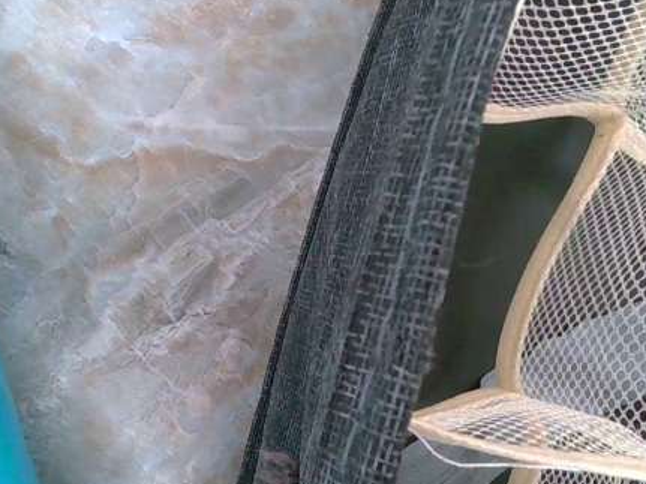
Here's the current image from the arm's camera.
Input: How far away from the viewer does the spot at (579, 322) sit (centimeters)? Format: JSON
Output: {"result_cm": 15.8}
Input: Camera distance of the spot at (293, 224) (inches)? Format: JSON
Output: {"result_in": 5.8}
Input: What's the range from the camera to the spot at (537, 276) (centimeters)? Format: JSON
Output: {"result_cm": 15.9}
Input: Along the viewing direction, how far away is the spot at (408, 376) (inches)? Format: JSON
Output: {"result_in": 2.4}
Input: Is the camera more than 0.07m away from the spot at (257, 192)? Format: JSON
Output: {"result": true}
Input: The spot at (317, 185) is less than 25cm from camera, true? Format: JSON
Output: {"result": true}
